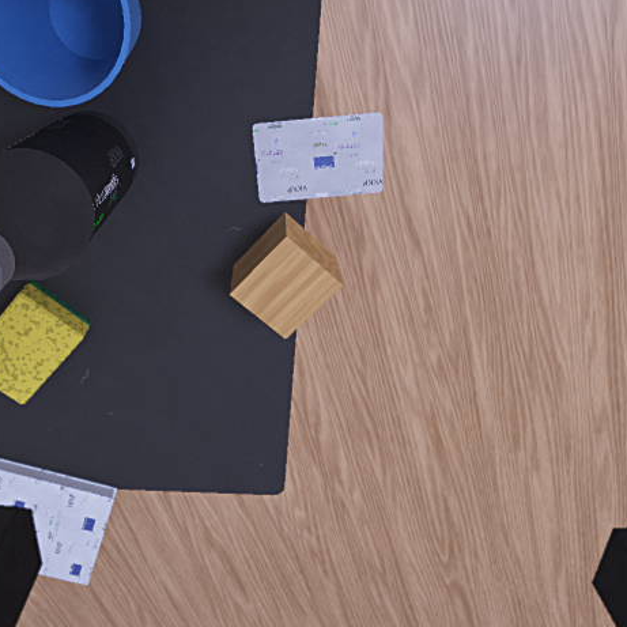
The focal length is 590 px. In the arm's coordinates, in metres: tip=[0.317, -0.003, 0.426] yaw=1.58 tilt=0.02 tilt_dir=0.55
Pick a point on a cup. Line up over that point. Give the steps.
Cup: at (49, 31)
Spot straight below the gripper: (283, 144)
Gap right in the image ≈ -0.144 m
Gap up in the image ≈ 0.064 m
Image right, in the arm's axes = (cos(yaw), sin(yaw)) = (cos(1.58), sin(1.58)) = (-0.009, 1.000)
Image up, in the arm's axes = (-sin(yaw), cos(yaw)) = (-1.000, -0.009)
Move = gap right × image right + gap up × image up = -0.144 × (-0.009, 1.000) + 0.064 × (-1.000, -0.009) = (-0.063, -0.145) m
New position = tip + move = (0.317, -0.003) + (-0.063, -0.145) = (0.254, -0.148) m
Length of the move = √((-0.063)² + (-0.145)²) = 0.158 m
Already lined up (within 0.02 m)? 0.158 ≥ 0.02, so no
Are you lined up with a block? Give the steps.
Block: at (286, 276)
Spot straight below the gripper: (283, 144)
Gap right in the image ≈ 0.004 m
Gap up in the image ≈ -0.076 m
Image right, in the arm's axes = (cos(yaw), sin(yaw)) = (cos(1.58), sin(1.58)) = (-0.009, 1.000)
Image up, in the arm's axes = (-sin(yaw), cos(yaw)) = (-1.000, -0.009)
Move = gap right × image right + gap up × image up = 0.004 × (-0.009, 1.000) + (-0.076) × (-1.000, -0.009) = (0.076, 0.005) m
New position = tip + move = (0.317, -0.003) + (0.076, 0.005) = (0.393, 0.002) m
Length of the move = √(0.076² + 0.005²) = 0.076 m
Lined up (within 0.02 m)? 0.076 ≥ 0.02, so no
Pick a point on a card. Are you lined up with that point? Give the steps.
Card: at (318, 157)
Spot straight below the gripper: (283, 144)
Gap right in the image ≈ 0.025 m
Gap up in the image ≈ -0.008 m
Image right, in the arm's axes = (cos(yaw), sin(yaw)) = (cos(1.58), sin(1.58)) = (-0.009, 1.000)
Image up, in the arm's axes = (-sin(yaw), cos(yaw)) = (-1.000, -0.009)
Move = gap right × image right + gap up × image up = 0.025 × (-0.009, 1.000) + (-0.008) × (-1.000, -0.009) = (0.008, 0.025) m
New position = tip + move = (0.317, -0.003) + (0.008, 0.025) = (0.325, 0.022) m
Length of the move = √(0.008² + 0.025²) = 0.026 m
Lined up (within 0.02 m)? 0.026 ≥ 0.02, so no
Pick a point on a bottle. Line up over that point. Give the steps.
Bottle: at (33, 207)
Spot straight below the gripper: (283, 144)
Gap right in the image ≈ -0.113 m
Gap up in the image ≈ 0.000 m
Image right, in the arm's axes = (cos(yaw), sin(yaw)) = (cos(1.58), sin(1.58)) = (-0.009, 1.000)
Image up, in the arm's axes = (-sin(yaw), cos(yaw)) = (-1.000, -0.009)
Move = gap right × image right + gap up × image up = -0.113 × (-0.009, 1.000) + 0.000 × (-1.000, -0.009) = (0.001, -0.113) m
New position = tip + move = (0.317, -0.003) + (0.001, -0.113) = (0.318, -0.116) m
Length of the move = √(0.001² + (-0.113)²) = 0.113 m
Already lined up (within 0.02 m)? 0.113 ≥ 0.02, so no
